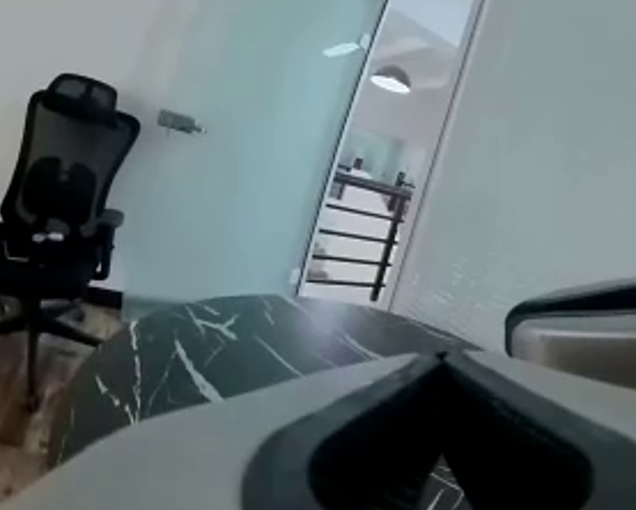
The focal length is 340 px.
* **lens-to-table located at column 168, row 366 distance:** 1.8 feet
* **the point at column 175, row 49 depth:** 5.1 feet
* **camera depth of the point at column 269, row 180:** 6.2 feet
* **depth offset the point at column 258, row 93 relative to the point at column 432, row 304:** 2.2 feet
* **the point at column 306, row 235 distance from viewpoint:** 6.8 feet
* **the point at column 191, row 122 observed depth:** 5.5 feet
